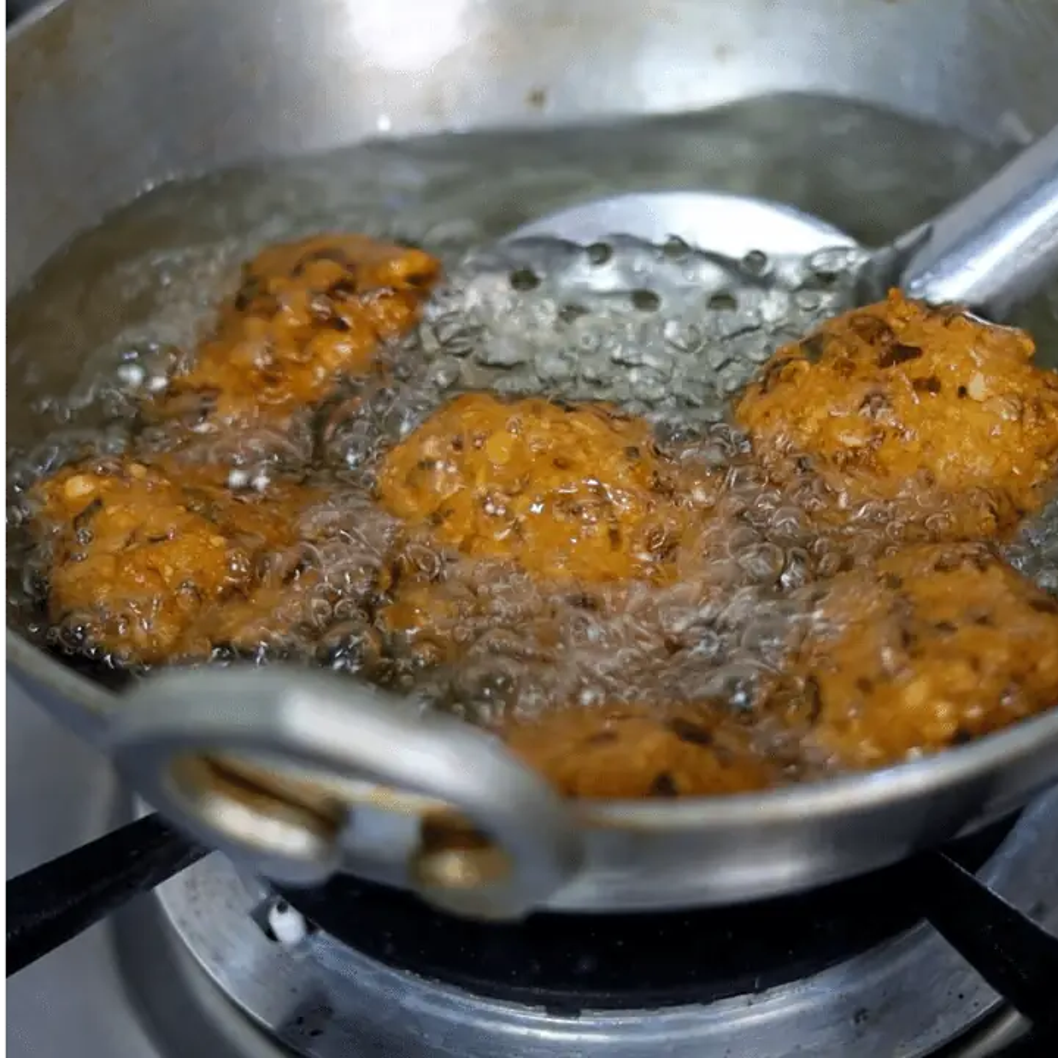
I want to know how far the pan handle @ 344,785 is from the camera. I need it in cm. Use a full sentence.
The estimated depth of the pan handle @ 344,785 from the camera is 35.6 cm.
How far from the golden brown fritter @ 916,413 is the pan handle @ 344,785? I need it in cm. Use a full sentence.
Measured point to point, the pan handle @ 344,785 and the golden brown fritter @ 916,413 are 17.8 cm apart.
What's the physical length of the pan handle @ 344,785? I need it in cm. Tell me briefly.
At its longest, the pan handle @ 344,785 measures roughly 6.9 cm.
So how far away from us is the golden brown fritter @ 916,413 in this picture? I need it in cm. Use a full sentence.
The camera is separated from the golden brown fritter @ 916,413 by 49.1 cm.
